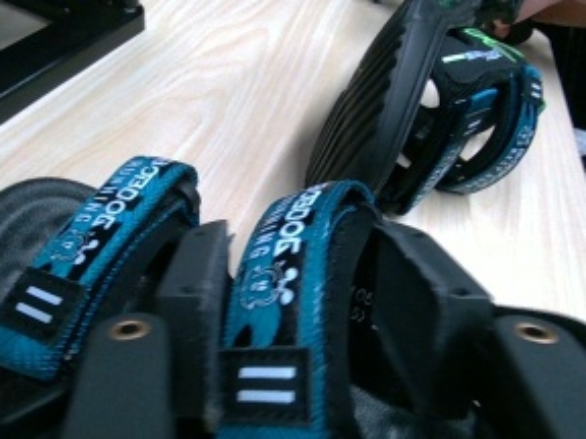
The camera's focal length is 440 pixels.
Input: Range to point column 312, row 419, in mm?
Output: About 63 mm
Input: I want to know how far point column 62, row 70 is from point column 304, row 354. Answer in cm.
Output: About 22.5 cm
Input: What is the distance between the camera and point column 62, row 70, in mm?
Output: About 228 mm
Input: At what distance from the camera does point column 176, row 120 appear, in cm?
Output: About 23.4 cm
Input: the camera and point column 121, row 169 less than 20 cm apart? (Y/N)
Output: Y
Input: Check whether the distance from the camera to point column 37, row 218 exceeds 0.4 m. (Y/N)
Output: N
